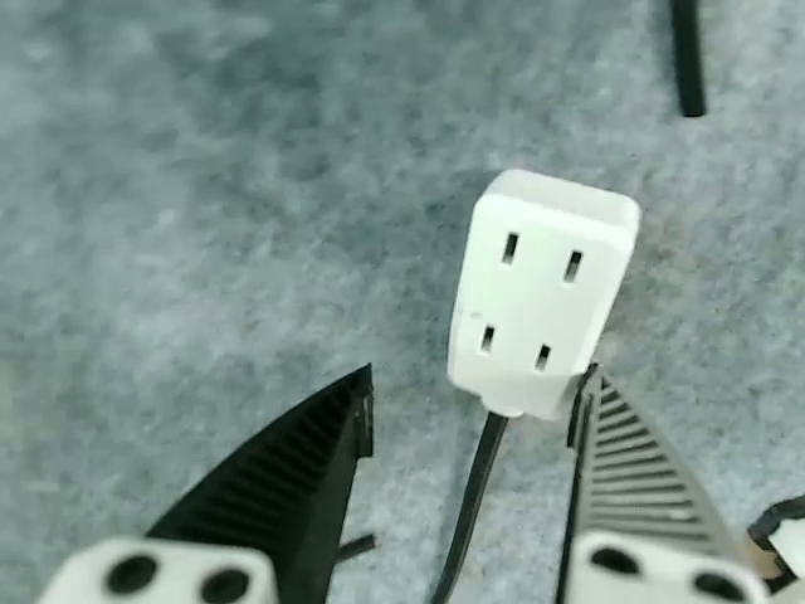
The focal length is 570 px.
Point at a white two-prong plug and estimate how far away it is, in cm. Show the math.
Pixel: (549, 239)
Opposite edges: (460, 279), (607, 316)
Size in the image = sqrt((607 - 460)^2 + (316 - 279)^2) = 152 px
Real size: about 3.0 cm
Depth = focal length * real size / size in the image = 570 * 3.0 / 152 = 11.2 cm
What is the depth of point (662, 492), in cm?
8.7
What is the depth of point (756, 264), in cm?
13.8
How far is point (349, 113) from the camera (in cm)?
11.2
